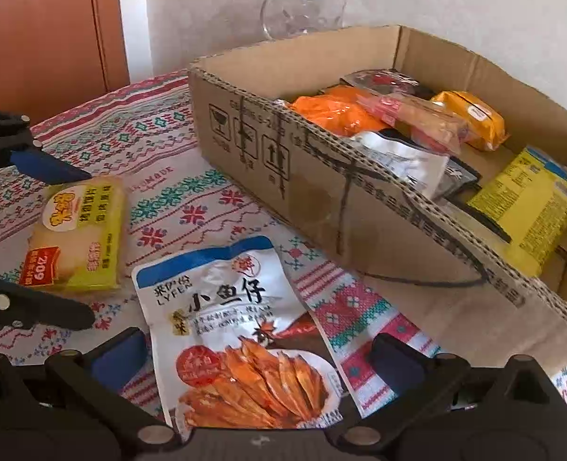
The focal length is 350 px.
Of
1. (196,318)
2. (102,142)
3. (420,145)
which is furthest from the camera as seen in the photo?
(102,142)

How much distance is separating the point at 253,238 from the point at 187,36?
672 millimetres

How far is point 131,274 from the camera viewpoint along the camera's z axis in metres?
0.172

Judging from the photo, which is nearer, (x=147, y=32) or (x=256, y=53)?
(x=256, y=53)

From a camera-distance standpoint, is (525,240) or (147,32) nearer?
(525,240)

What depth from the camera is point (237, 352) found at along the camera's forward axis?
14.0 cm

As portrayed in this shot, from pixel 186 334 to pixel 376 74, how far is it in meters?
0.283

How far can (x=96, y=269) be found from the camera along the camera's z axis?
14.8 cm

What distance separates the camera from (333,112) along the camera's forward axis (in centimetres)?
23.4

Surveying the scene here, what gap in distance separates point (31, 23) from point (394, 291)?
88.2 cm

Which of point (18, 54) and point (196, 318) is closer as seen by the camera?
point (196, 318)

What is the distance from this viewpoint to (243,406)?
0.127 metres

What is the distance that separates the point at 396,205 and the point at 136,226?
146 millimetres

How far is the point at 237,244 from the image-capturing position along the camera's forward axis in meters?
0.183

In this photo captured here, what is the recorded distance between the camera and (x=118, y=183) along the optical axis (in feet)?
0.621

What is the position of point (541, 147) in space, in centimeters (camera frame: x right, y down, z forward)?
(24.2, -8.1, 25.5)

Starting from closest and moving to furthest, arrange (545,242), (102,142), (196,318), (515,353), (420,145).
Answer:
1. (515,353)
2. (196,318)
3. (545,242)
4. (420,145)
5. (102,142)

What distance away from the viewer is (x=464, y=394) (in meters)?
0.077

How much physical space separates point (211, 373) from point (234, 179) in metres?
0.126

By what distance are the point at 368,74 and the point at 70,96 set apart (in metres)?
0.779

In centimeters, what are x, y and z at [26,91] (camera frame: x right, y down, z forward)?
(-60.9, -35.0, 62.7)

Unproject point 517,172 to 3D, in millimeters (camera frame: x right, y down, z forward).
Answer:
(175, -45, 216)

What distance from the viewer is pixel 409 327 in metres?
0.163
